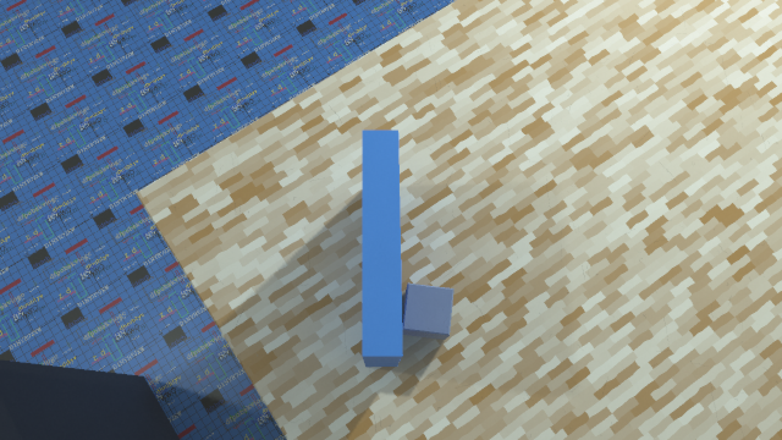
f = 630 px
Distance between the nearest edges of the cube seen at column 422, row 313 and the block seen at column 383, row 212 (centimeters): 0.4cm
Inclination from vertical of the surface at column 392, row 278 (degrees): 90°
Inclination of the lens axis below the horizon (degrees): 74°
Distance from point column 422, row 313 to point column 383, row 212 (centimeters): 14.3cm
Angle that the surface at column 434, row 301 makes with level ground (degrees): 0°
